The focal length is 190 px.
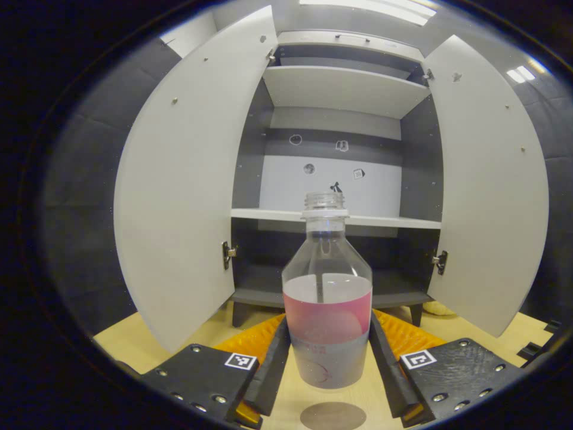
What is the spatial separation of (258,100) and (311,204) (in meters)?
0.524

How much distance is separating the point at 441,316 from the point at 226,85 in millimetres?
891

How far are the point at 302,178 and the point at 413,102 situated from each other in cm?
49.8

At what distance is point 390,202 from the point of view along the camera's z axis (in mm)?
617

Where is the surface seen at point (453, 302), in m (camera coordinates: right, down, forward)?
(0.358, 0.229, 0.258)

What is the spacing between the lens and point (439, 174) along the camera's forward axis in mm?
369

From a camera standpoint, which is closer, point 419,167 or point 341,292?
point 341,292

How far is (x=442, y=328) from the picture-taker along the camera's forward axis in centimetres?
30.6

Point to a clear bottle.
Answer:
[327,310]

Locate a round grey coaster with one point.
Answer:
(333, 416)

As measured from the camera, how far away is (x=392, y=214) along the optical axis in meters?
0.619

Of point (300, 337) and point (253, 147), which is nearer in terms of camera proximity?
point (300, 337)

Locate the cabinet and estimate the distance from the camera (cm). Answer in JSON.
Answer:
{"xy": [337, 175], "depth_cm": 62.7}

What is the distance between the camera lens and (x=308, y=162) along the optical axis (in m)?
0.633

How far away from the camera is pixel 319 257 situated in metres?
0.109

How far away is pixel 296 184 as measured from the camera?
64.2 cm

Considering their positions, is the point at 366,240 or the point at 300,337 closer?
the point at 300,337

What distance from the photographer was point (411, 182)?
52.2cm

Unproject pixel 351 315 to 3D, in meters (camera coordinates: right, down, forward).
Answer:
(0.036, 0.069, 0.095)

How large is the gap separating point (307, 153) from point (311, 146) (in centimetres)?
3.6
